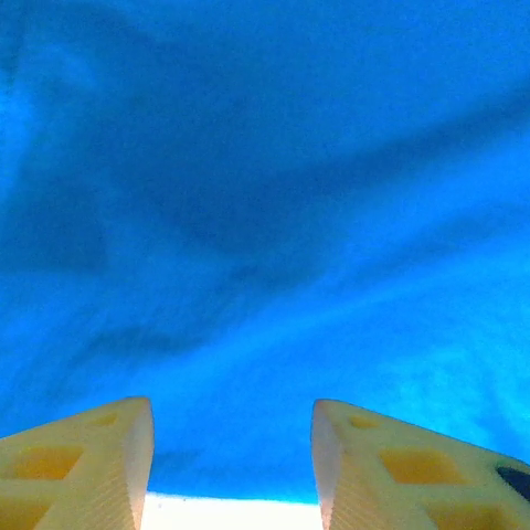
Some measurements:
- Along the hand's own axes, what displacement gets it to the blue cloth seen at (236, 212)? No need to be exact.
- Right 0 cm, then up 3 cm, then forward 4 cm
